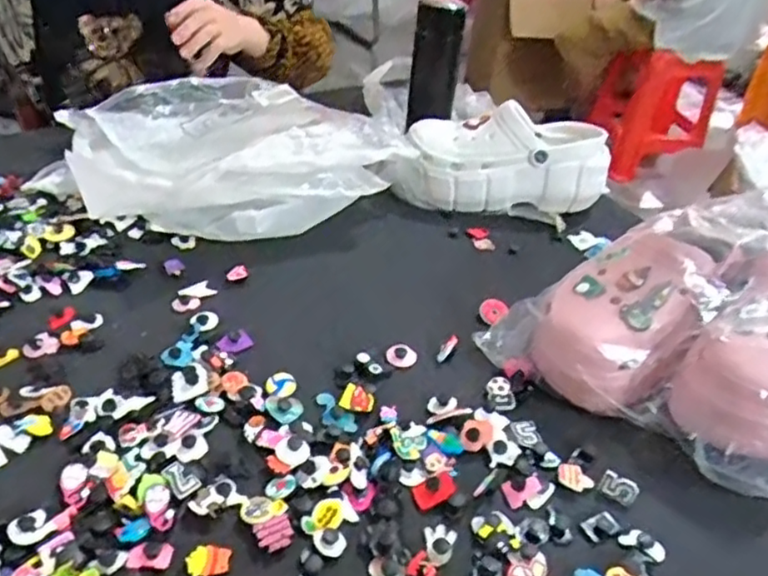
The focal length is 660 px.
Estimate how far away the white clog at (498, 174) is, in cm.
80.3
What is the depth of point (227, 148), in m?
0.73
